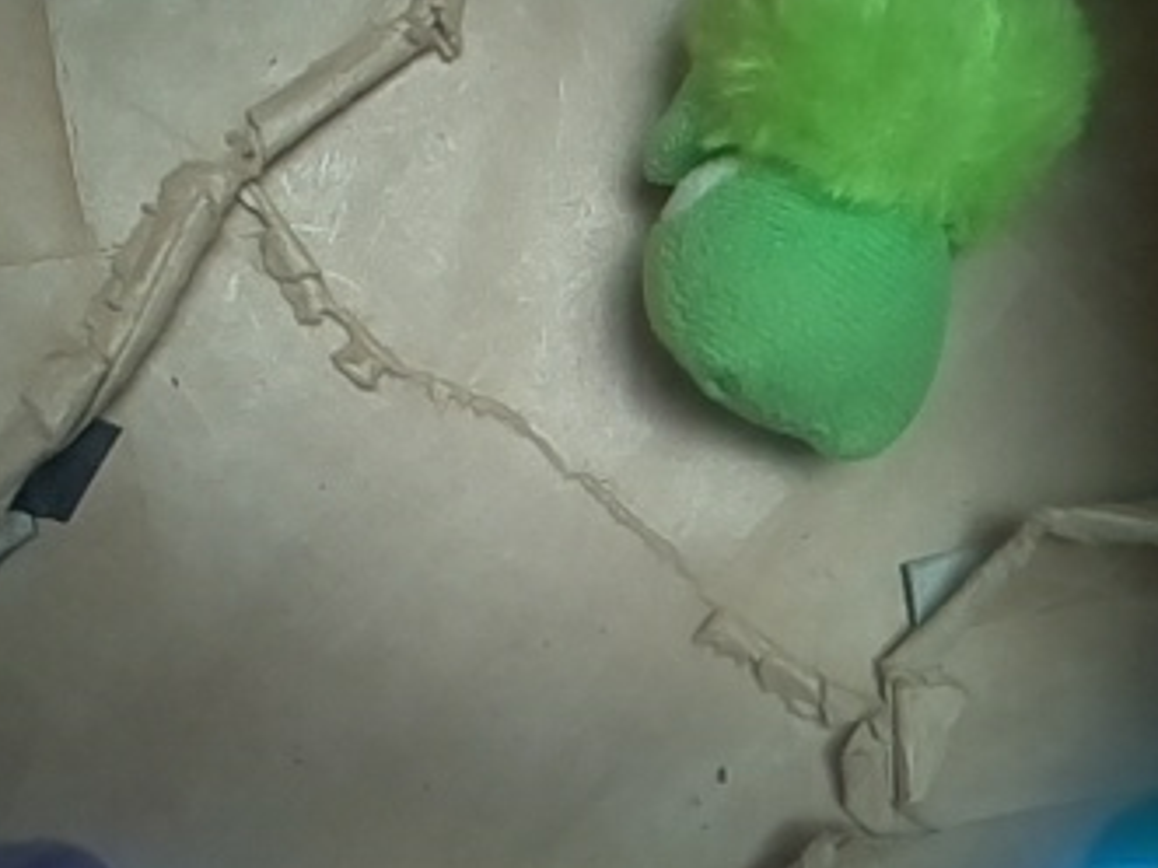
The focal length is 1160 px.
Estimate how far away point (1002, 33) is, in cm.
11.5
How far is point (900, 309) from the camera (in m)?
0.128
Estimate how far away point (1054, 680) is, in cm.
16.4
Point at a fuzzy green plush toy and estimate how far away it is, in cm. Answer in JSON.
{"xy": [883, 89], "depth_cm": 11.6}
